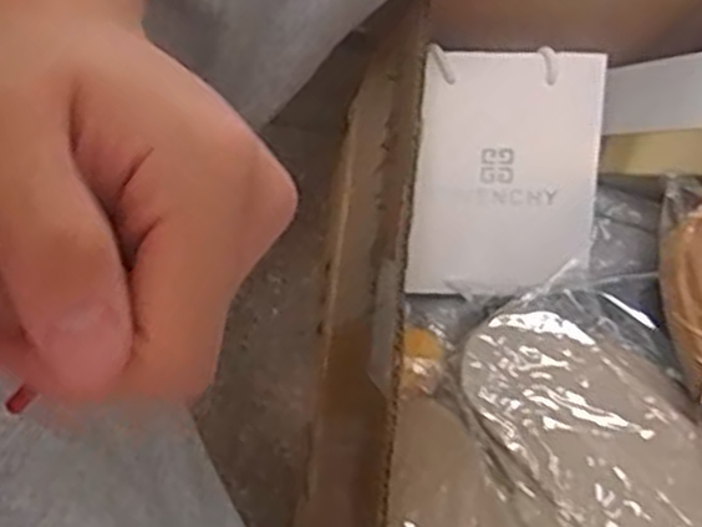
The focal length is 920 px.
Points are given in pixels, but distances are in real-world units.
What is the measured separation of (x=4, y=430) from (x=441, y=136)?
0.401 metres

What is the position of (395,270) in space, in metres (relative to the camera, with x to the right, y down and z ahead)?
(0.026, 0.004, 0.561)

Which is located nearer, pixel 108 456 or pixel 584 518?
pixel 108 456

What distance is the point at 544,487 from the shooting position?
0.576 m

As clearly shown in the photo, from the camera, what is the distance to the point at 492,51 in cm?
65.5

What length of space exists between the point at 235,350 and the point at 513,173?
0.401 meters

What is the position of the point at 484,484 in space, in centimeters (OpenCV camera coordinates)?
(8.1, 13.5, 58.7)

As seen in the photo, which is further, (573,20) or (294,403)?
(294,403)

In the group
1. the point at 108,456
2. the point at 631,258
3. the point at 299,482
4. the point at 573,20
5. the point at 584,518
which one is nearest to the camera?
the point at 108,456

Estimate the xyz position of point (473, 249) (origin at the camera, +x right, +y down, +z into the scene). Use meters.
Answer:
(0.089, -0.011, 0.691)

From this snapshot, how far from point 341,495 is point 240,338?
0.367 meters

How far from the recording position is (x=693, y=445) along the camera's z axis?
565 millimetres

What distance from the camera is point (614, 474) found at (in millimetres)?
570

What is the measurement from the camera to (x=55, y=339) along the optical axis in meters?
0.173

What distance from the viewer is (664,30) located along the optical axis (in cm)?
62.6

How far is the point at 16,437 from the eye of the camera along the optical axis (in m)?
0.380

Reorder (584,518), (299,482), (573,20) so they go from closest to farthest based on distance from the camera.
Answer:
(584,518) < (573,20) < (299,482)

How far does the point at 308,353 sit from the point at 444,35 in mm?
427

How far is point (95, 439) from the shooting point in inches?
17.11

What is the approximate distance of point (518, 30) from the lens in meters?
0.639

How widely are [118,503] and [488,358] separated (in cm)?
27.0

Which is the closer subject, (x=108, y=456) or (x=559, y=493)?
(x=108, y=456)

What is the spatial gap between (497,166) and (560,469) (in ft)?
0.720
